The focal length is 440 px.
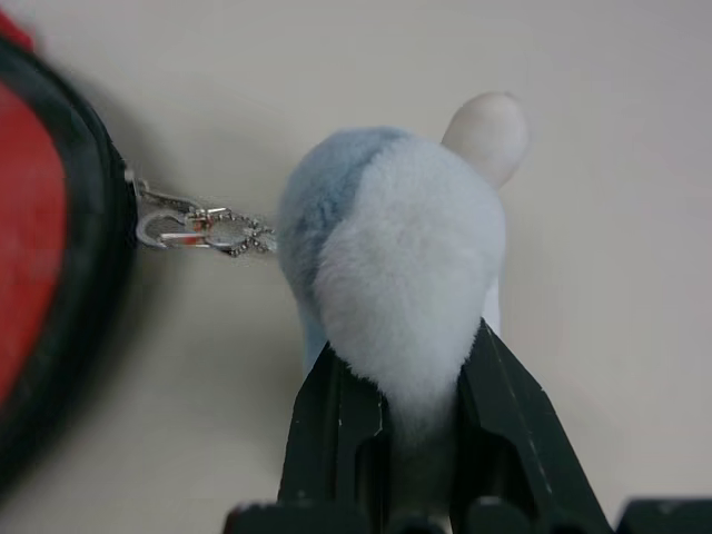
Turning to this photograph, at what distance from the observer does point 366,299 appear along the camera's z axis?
0.207ft

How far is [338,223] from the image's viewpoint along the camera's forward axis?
0.07 m

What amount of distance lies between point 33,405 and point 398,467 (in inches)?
4.09

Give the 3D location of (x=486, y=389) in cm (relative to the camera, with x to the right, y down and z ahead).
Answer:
(1.9, 1.7, 6.2)

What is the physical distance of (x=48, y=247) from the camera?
129 mm

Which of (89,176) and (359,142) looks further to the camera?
(89,176)

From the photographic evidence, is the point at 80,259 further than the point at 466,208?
Yes

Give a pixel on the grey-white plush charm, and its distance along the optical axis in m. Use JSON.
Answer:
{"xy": [394, 255], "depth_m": 0.063}

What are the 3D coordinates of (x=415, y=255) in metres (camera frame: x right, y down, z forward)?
(0.009, -0.002, 0.063)

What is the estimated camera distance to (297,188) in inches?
3.09

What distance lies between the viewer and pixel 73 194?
13.5cm

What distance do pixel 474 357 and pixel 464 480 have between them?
19 millimetres

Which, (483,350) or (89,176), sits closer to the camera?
(483,350)

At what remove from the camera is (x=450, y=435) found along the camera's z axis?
0.215ft

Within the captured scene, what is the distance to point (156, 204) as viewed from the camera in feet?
0.50

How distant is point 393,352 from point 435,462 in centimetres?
2.0

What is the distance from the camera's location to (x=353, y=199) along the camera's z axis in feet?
0.22
